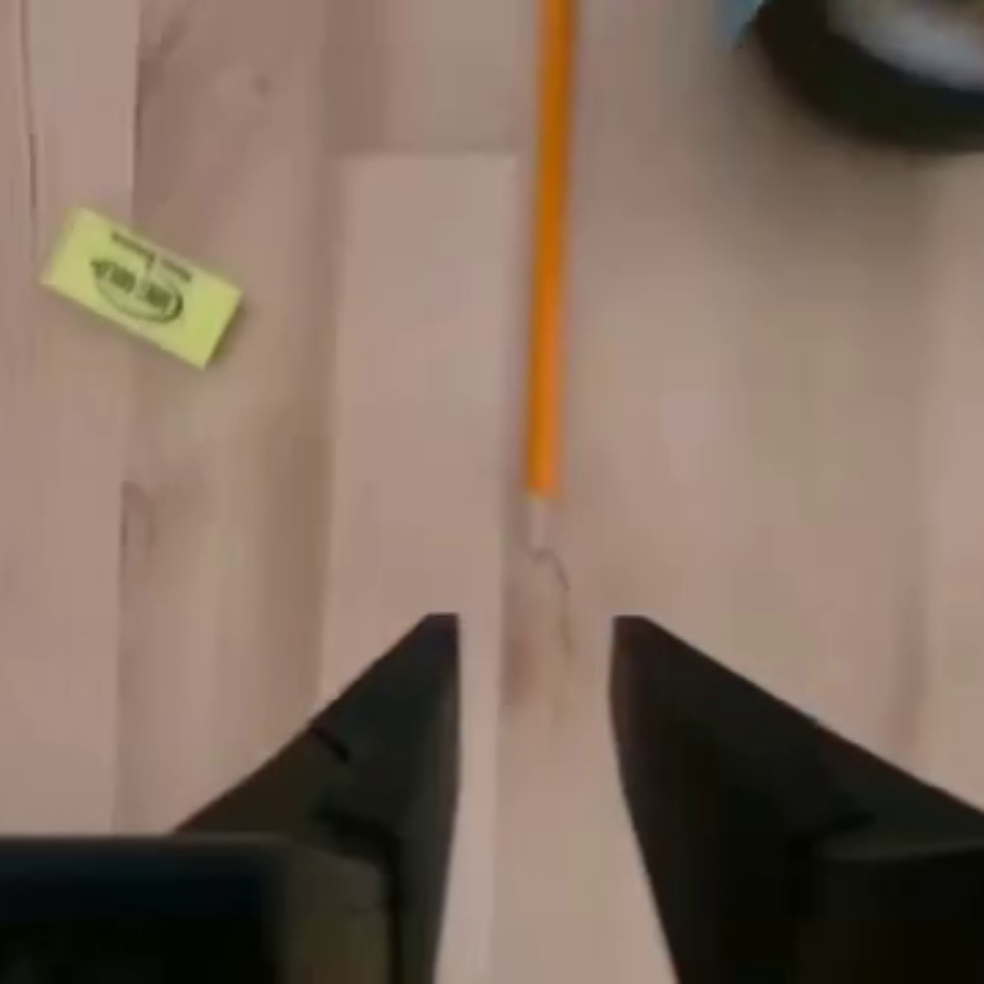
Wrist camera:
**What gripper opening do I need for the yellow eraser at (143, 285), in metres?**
Close to 0.020 metres.

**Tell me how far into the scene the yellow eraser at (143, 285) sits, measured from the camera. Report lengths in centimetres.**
It's 20.8 centimetres away.

